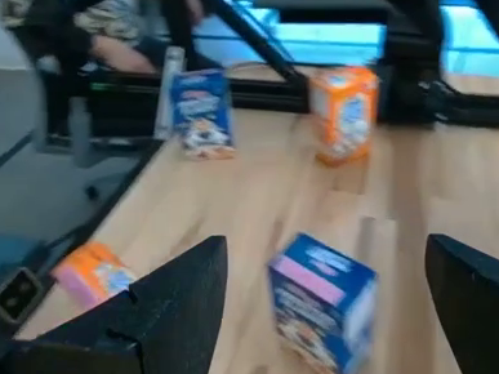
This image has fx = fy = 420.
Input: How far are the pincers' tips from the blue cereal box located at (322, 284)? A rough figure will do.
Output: 20 centimeters
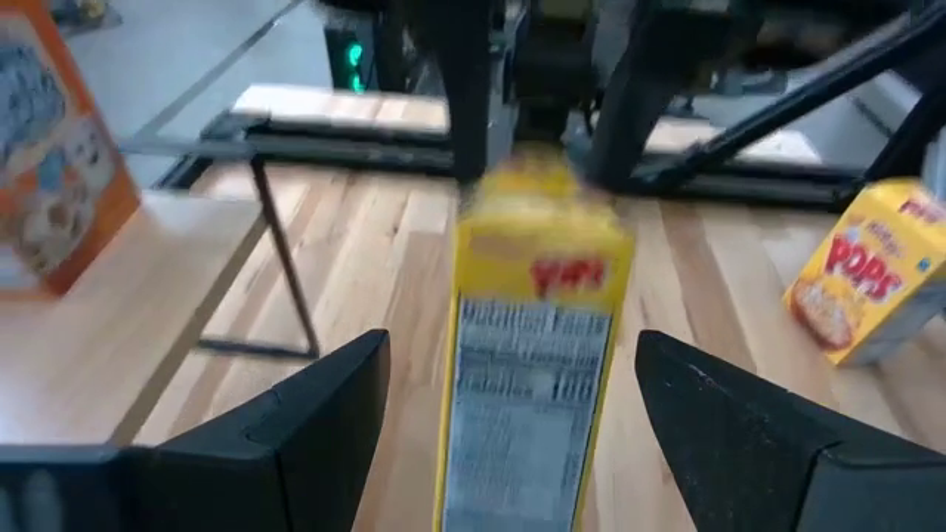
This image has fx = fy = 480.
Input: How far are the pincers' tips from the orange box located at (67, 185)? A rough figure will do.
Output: 22 centimeters
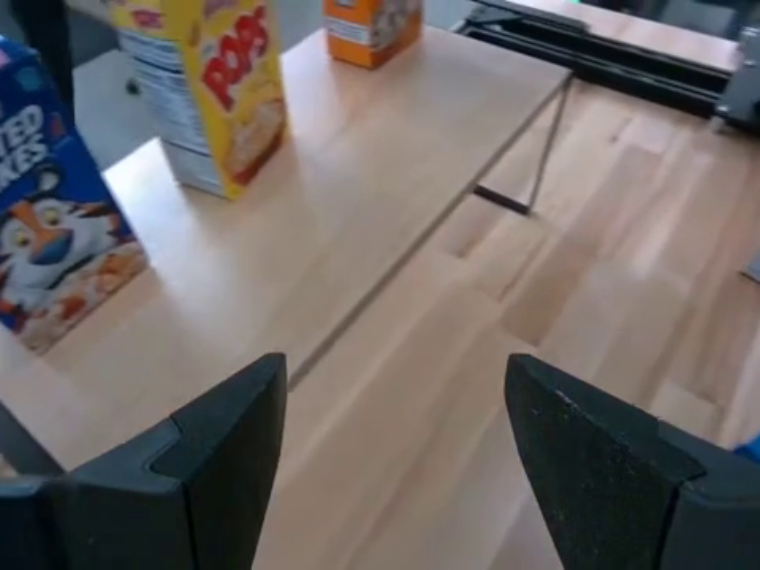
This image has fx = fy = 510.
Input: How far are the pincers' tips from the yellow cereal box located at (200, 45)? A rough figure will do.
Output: 20 centimeters
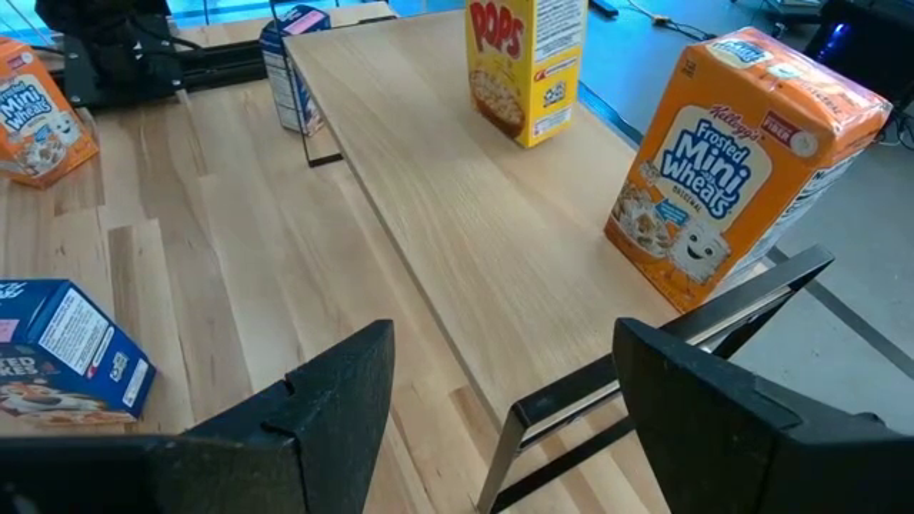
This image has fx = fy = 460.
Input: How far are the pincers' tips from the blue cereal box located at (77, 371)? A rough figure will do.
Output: 30 centimeters
